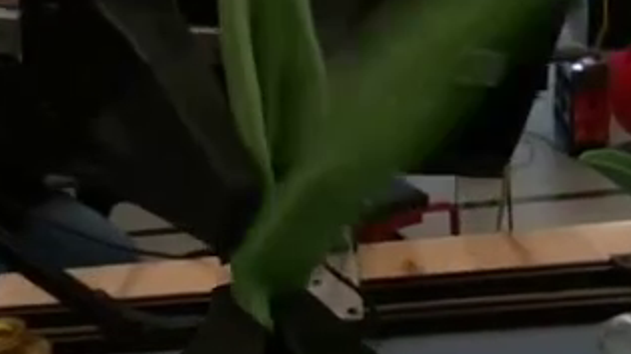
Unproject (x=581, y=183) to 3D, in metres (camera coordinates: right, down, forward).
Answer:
(1.059, 0.029, 2.859)

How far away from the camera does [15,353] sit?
1.554 ft

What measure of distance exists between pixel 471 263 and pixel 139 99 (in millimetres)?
617

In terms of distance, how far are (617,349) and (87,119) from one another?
1.389 ft

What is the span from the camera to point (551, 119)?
3241 mm

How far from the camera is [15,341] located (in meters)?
0.477

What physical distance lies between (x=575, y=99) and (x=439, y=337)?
105.29 inches

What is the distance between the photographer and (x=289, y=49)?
0.350 feet

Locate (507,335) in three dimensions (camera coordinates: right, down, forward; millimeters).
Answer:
(162, 137, 592)

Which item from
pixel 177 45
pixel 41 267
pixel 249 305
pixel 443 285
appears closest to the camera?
pixel 249 305

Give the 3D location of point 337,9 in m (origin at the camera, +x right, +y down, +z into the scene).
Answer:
(0.004, -0.036, 0.145)

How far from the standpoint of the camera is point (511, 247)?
724mm

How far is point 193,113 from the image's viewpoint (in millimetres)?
107

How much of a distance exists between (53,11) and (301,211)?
0.074 metres

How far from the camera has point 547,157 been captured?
123.74 inches

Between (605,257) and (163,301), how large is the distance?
0.438 m

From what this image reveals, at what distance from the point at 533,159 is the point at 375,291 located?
104.28 inches

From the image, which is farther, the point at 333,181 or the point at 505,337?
the point at 505,337

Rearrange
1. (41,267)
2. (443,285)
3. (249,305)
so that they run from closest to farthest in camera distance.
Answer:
(249,305), (41,267), (443,285)

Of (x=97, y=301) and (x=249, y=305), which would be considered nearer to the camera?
(x=249, y=305)

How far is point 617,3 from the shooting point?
4.217m

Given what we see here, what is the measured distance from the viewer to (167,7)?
128 millimetres

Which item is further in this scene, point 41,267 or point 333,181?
point 41,267
